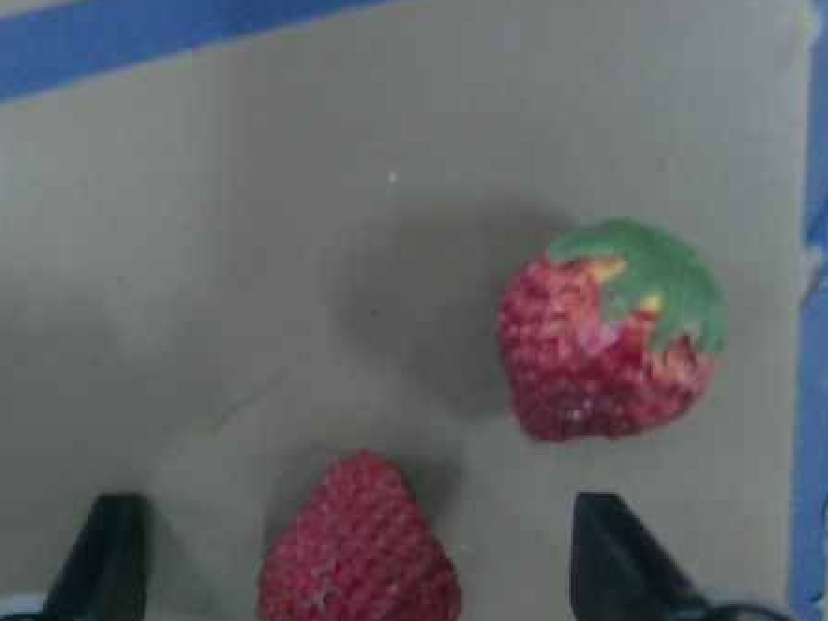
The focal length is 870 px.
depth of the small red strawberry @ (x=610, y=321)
12.1 cm.
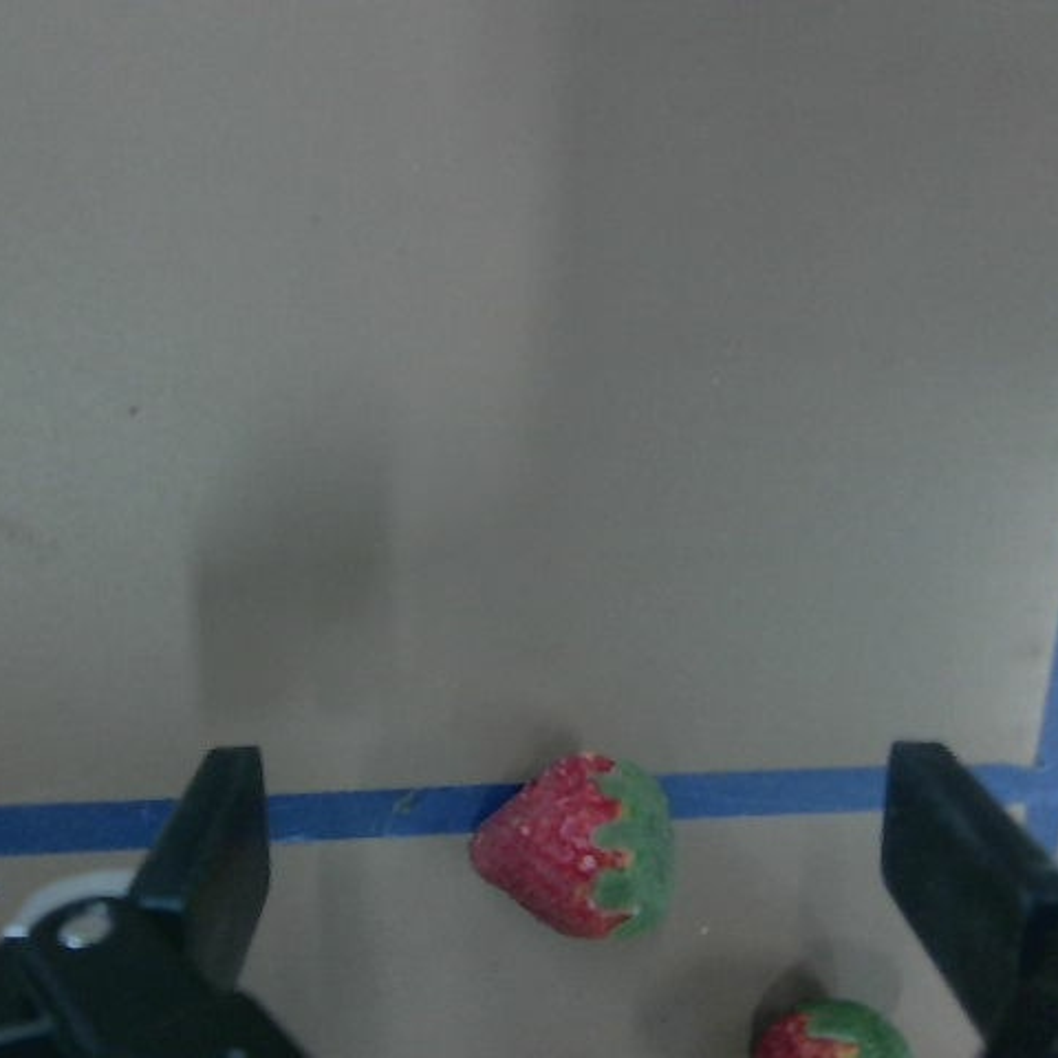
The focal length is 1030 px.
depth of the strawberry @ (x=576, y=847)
17.1 cm.
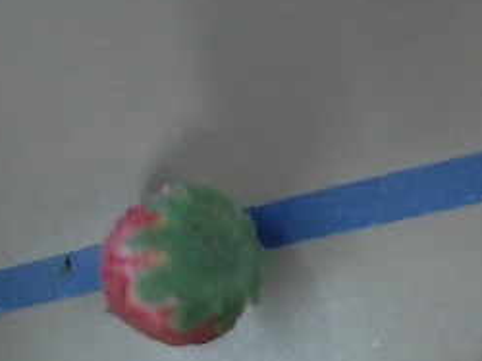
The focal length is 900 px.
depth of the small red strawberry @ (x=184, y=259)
16.3 cm.
